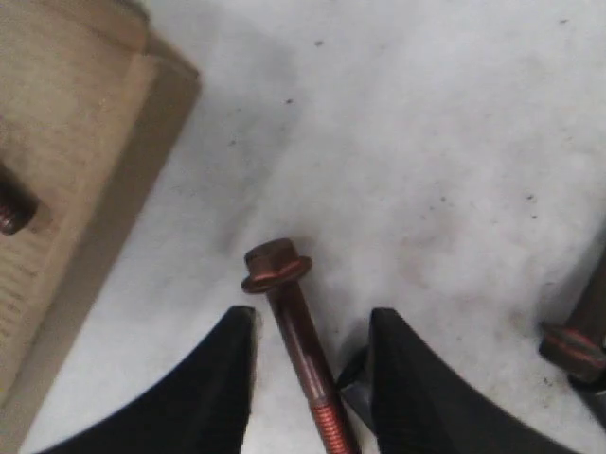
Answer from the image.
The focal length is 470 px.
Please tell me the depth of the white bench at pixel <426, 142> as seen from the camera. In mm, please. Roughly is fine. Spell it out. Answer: one hundred thirty-two millimetres
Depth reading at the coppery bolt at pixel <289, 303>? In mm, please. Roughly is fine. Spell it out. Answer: one hundred twenty-six millimetres
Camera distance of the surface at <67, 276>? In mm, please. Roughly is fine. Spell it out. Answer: one hundred two millimetres
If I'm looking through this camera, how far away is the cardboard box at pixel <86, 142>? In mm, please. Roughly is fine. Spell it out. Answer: one hundred thirty-four millimetres
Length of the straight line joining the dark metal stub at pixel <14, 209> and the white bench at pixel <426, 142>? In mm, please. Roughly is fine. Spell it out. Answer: one hundred seventeen millimetres
